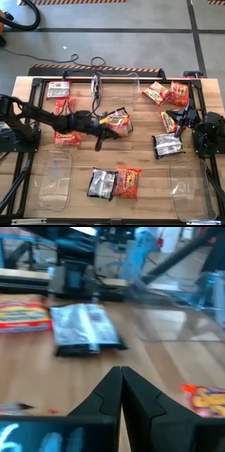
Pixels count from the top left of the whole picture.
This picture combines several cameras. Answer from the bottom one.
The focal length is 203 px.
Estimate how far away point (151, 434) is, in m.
0.06
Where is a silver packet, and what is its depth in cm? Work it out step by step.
Pixel: (87, 330)
Endpoints: (53, 333), (113, 325)
Apparent span = √((113 - 53)² + (333 - 325)²) = 61 px
Actual span ≈ 10.8 cm
Depth = focal length × actual span / apparent span = 203 × 10.8 / 61 = 35.9 cm
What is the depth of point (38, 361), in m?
0.32
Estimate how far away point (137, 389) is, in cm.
7.9
